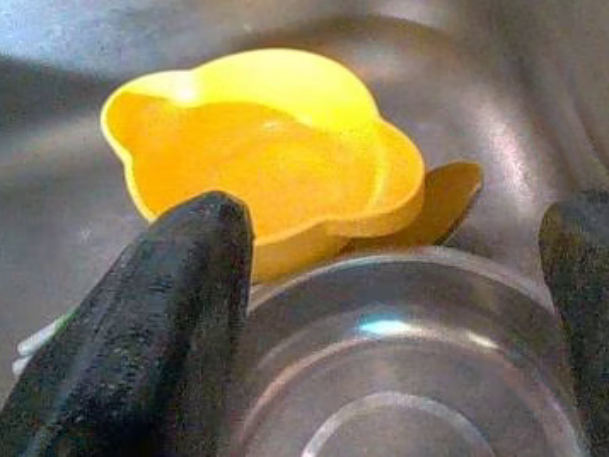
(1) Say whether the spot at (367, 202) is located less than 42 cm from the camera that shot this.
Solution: yes
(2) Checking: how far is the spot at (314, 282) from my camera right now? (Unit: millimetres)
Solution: 243 mm from the camera.
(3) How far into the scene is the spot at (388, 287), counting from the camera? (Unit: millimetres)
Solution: Somewhere near 245 mm.
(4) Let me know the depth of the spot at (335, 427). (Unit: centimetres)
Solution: I'd say 23.7 cm.
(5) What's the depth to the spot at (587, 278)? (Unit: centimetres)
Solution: Roughly 8.2 cm.
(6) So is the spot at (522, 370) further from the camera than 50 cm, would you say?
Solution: no
